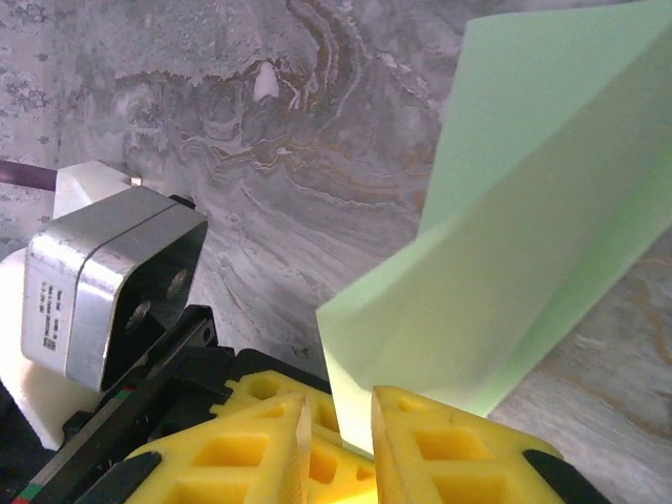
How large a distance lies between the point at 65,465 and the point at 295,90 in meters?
0.157

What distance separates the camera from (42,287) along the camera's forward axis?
9.3cm

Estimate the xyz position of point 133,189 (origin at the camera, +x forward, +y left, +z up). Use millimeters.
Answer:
(114, 57, 18)

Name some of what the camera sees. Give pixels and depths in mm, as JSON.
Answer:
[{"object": "sheet", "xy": [504, 264], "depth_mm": 106}]

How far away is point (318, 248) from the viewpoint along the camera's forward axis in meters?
0.173

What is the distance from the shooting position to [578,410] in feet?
0.337

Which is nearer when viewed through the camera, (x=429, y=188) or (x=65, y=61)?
(x=429, y=188)

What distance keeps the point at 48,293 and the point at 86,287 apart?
0.040 feet

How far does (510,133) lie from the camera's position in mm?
111

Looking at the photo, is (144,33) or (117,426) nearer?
(117,426)

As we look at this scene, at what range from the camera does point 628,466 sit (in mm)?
95

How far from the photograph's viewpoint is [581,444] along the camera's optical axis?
4.03 inches

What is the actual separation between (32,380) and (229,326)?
0.114 meters

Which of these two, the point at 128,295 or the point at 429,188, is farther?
the point at 429,188

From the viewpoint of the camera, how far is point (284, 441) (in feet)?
0.221

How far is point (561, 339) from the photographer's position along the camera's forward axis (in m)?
0.105

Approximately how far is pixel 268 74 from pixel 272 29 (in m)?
0.020

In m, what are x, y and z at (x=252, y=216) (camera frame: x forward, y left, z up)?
(0.209, 0.043, 0.018)
